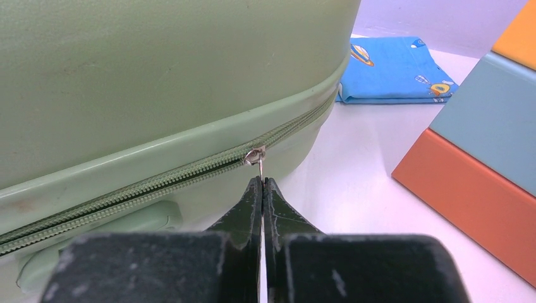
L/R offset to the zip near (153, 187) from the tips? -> Estimate: 5.4 centimetres left.
